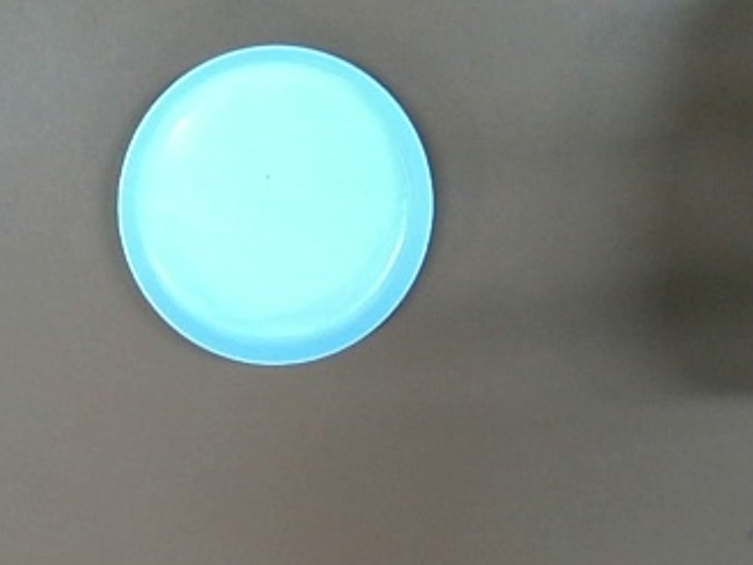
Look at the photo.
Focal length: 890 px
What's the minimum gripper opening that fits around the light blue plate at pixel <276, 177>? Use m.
Around 0.185 m
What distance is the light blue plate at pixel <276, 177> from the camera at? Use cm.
Around 53.0 cm
